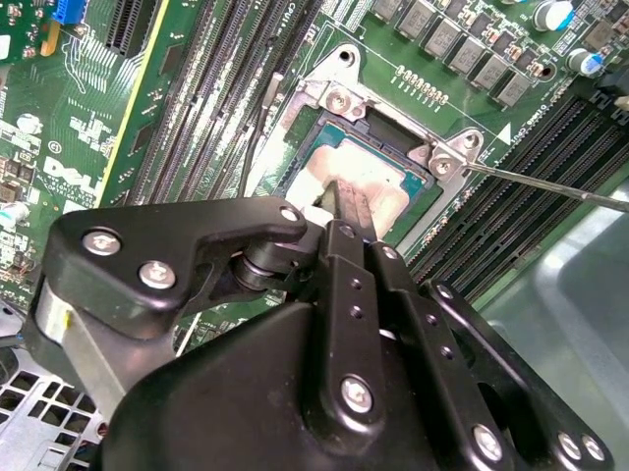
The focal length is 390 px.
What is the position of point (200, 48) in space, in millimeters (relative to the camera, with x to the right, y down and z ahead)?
(-39, -63, 133)

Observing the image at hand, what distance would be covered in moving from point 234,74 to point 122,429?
11.8 cm

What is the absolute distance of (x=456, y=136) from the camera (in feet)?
0.481

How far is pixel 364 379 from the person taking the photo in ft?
0.221

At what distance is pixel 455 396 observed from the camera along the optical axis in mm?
74

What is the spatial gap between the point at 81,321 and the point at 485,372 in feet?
0.318

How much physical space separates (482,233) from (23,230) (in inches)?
8.15

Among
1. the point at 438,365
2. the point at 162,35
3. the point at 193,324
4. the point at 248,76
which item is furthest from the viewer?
the point at 193,324

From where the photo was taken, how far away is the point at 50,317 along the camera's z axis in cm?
7.5

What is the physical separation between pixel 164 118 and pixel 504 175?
0.122m

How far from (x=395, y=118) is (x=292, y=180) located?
45 millimetres

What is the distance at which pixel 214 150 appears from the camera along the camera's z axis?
152 mm

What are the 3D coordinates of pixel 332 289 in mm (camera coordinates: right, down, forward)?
(4, 13, 88)

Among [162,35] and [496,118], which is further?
[496,118]

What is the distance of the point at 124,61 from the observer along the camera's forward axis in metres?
0.138

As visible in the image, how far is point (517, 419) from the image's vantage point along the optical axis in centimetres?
9.2

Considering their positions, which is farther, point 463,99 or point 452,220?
point 452,220

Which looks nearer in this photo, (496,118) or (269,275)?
(269,275)

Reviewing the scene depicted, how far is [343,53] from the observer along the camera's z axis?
0.443ft

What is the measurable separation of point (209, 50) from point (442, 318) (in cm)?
11.4

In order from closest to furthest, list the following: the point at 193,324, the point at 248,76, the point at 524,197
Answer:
the point at 248,76
the point at 524,197
the point at 193,324

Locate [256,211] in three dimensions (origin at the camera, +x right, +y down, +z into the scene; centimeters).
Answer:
(-1.6, -0.6, 10.9)

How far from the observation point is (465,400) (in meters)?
0.074
